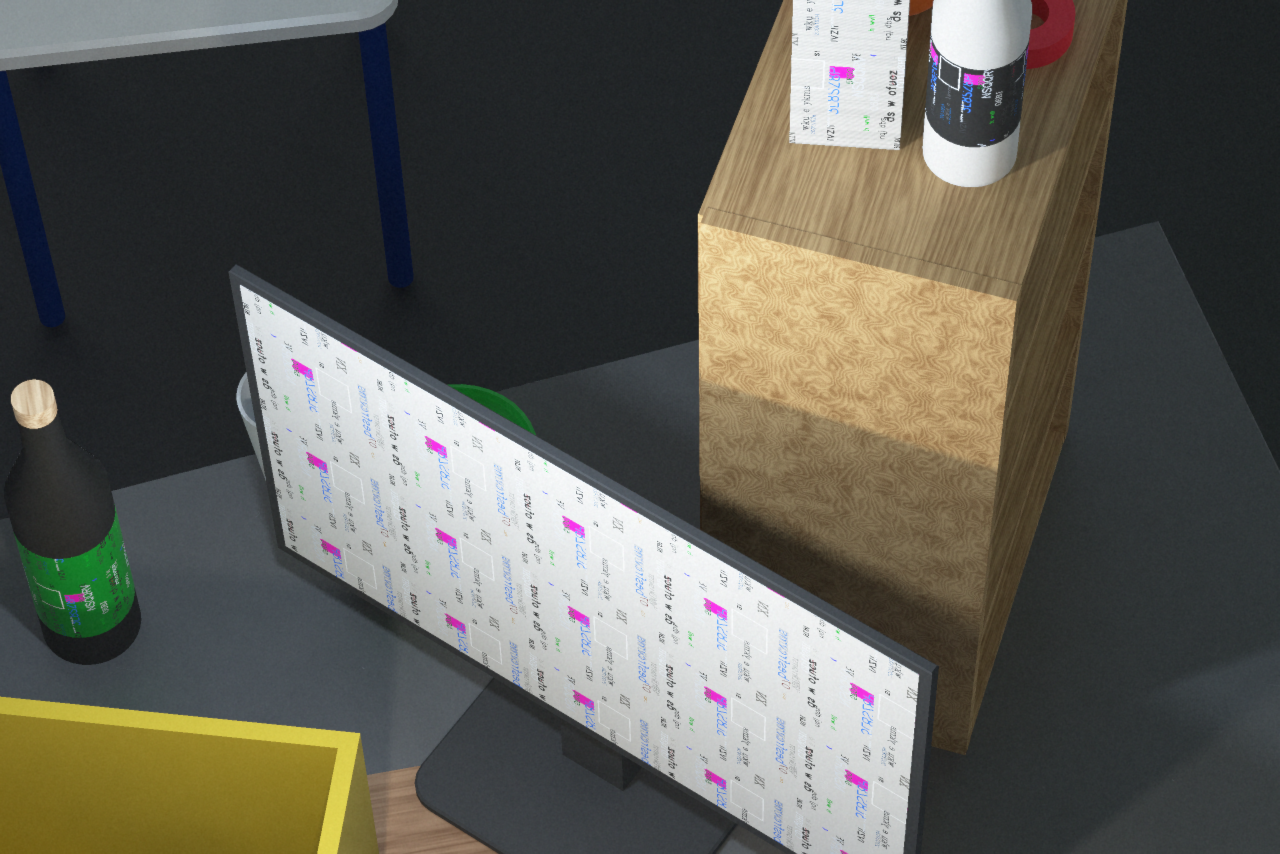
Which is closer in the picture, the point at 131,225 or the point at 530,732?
the point at 530,732

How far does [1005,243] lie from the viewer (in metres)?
2.329

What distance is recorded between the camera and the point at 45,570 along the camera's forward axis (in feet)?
8.933

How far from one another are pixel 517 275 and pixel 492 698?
132.3cm

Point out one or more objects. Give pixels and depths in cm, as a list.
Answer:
- monitor [580,622]: 256.1 cm

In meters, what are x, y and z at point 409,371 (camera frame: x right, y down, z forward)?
(-0.152, -0.036, 2.450)

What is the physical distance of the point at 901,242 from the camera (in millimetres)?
2331

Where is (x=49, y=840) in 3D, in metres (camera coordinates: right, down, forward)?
(-0.428, 0.300, 2.701)

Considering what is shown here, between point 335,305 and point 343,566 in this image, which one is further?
point 335,305

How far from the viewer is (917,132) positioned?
93.73 inches

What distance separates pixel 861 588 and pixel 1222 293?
4.941ft

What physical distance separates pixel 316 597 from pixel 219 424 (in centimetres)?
112.5

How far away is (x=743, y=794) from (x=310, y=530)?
0.382 metres

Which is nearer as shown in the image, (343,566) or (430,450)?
(430,450)

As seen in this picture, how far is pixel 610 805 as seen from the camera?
274.2 cm

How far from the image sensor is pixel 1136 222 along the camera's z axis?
409.2 centimetres

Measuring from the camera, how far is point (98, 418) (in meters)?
3.967

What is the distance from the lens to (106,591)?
276.1 cm
